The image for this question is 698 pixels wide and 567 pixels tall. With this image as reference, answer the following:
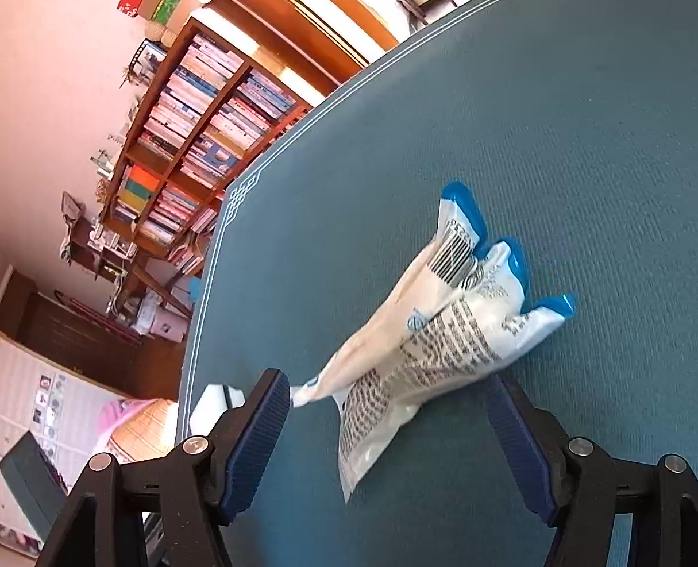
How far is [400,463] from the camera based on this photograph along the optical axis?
0.146m

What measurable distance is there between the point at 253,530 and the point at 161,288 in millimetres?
2289

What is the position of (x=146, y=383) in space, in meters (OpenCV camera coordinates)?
(-2.146, 1.033, 3.171)

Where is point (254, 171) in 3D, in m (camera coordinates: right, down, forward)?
(-0.136, -0.156, 0.468)

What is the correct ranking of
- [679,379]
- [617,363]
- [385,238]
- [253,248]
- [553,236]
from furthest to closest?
[253,248], [385,238], [553,236], [617,363], [679,379]

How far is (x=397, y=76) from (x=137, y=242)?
2.223 metres

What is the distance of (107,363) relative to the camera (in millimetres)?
3548

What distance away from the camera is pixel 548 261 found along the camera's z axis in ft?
0.425

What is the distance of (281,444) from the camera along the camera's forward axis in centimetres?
21.3

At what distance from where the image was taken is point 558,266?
0.125 metres

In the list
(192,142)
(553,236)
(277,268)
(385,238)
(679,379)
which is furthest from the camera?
(192,142)

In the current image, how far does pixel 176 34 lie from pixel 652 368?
141.1cm

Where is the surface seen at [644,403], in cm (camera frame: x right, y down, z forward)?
(9.7, 4.1, 8.2)

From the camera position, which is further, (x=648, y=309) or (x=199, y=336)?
(x=199, y=336)

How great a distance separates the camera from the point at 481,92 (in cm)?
19.5

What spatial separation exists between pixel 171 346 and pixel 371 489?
10.928 feet

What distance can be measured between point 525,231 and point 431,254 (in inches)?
2.32

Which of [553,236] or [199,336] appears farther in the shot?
[199,336]

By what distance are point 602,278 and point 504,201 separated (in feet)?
0.210

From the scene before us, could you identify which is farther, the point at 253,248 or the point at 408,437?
the point at 253,248

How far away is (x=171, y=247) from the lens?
6.693 feet

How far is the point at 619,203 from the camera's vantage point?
0.111 m

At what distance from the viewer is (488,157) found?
17.3 centimetres
